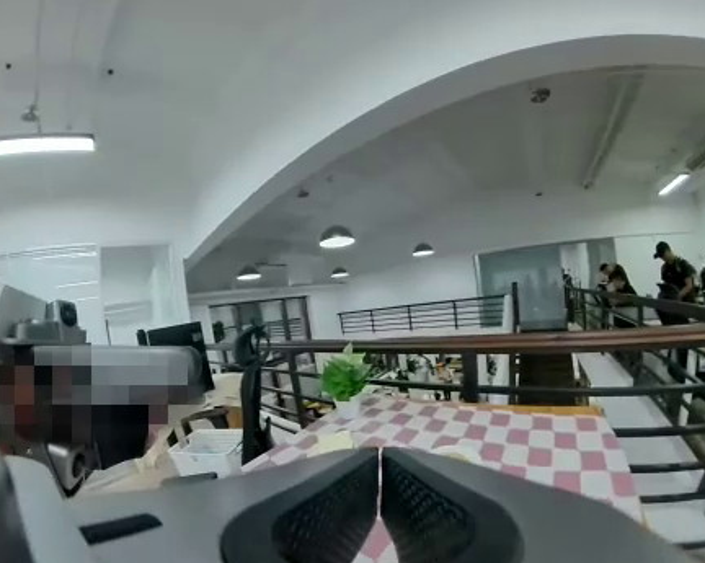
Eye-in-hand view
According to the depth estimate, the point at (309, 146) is 1.46 metres from the camera.
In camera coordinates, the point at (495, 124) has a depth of 3.02 metres.
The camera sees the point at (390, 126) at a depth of 1.29 metres.
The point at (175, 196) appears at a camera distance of 3.02 metres.
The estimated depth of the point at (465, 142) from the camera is 3.53 metres.
